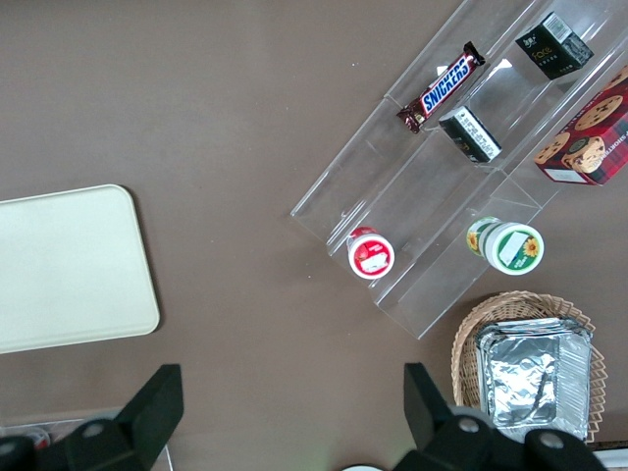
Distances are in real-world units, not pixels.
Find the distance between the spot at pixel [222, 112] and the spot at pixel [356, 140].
About 20.9 cm.

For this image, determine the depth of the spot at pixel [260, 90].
About 58.6 cm.

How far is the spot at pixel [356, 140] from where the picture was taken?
About 59.3 cm.

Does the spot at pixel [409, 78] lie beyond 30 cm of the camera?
Yep.

